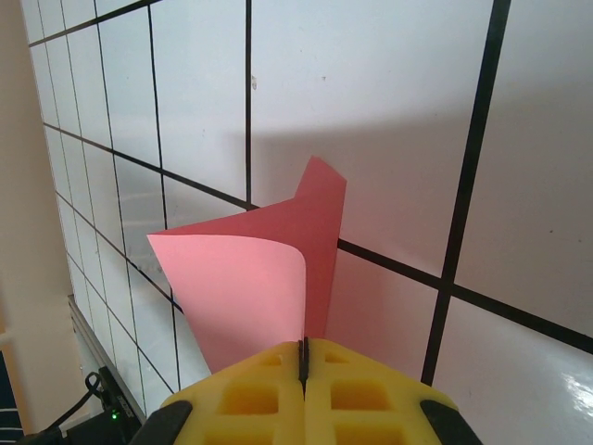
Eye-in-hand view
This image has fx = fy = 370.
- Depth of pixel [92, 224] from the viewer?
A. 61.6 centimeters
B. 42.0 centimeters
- B
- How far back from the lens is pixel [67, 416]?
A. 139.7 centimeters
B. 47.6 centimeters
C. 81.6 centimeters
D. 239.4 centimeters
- B
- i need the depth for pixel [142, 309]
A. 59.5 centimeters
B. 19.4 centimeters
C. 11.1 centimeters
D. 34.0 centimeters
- D
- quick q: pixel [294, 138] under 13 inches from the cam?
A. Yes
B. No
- A
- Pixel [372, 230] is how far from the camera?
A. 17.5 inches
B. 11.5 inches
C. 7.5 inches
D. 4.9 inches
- D
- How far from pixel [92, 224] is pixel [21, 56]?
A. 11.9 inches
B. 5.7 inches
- A
